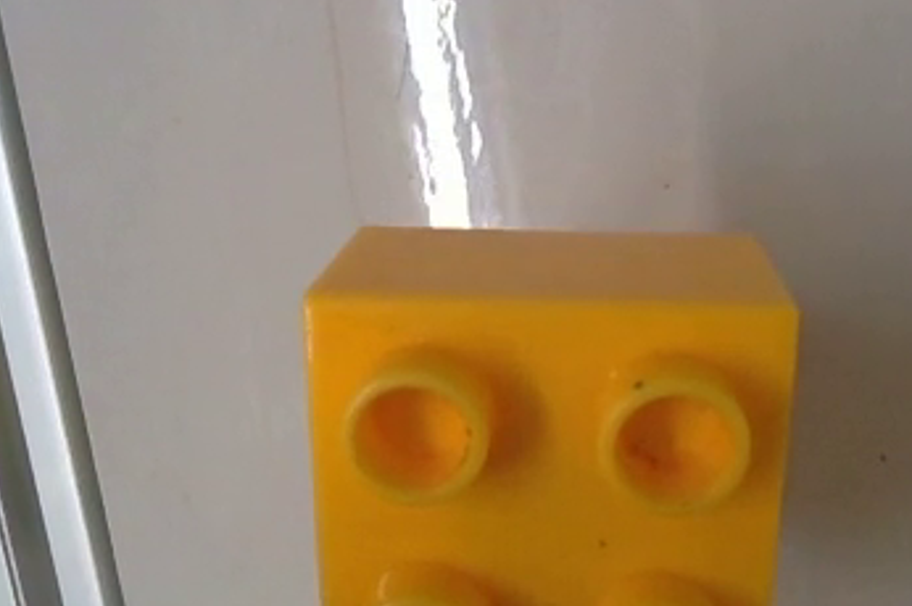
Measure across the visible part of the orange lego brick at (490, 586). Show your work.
True size ≈ 3.2 cm
Edge pixels: (322, 586), (770, 586)
Size in the image = 770 - 322 = 448 px
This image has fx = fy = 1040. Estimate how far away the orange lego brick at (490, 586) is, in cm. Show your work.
Distance = focal length * true size / size in the image = 1040 * 3.2 / 448 = 7.4 cm
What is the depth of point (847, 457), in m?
0.126
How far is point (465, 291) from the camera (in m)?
0.071
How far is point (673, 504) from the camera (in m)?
0.069
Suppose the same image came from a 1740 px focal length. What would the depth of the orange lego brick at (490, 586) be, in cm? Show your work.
Distance = focal length * true size / size in the image = 1740 * 3.2 / 448 = 12.4 cm
